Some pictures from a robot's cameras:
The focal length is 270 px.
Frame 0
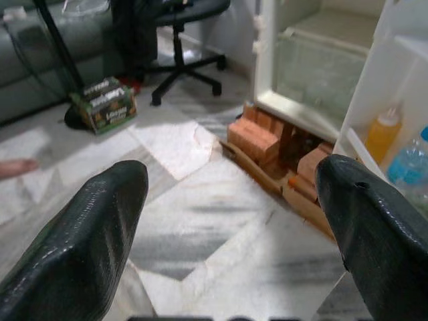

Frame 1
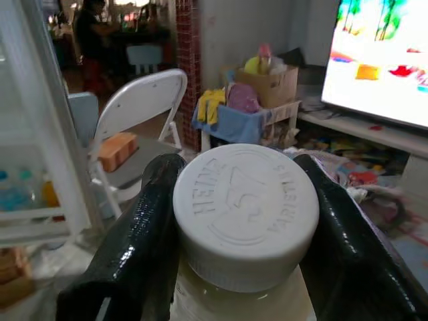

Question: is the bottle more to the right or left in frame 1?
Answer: left

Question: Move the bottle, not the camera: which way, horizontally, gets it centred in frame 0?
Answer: left

